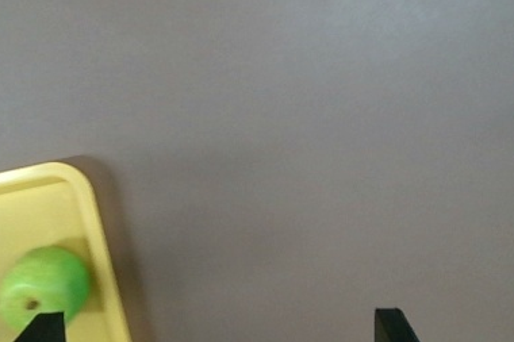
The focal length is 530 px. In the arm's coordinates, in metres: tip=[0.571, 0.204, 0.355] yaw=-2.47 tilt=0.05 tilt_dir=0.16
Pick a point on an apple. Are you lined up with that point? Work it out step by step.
Apple: pixel (42, 287)
Spot straight below the gripper: (258, 156)
Gap right in the picture ≈ -0.194 m
Gap up in the picture ≈ -0.109 m
Picture right, in the arm's axes = (cos(yaw), sin(yaw)) = (cos(-2.47), sin(-2.47)) = (-0.783, -0.622)
Picture up, in the arm's axes = (-sin(yaw), cos(yaw)) = (0.622, -0.783)
Move = gap right × picture right + gap up × picture up = -0.194 × (-0.783, -0.622) + (-0.109) × (0.622, -0.783) = (0.084, 0.206) m
Goal = tip + move = (0.571, 0.204) + (0.084, 0.206) = (0.655, 0.410) m
Distance to move = √(0.084² + 0.206²) = 0.222 m
Lined up (within 0.02 m)? 0.222 ≥ 0.02, so no
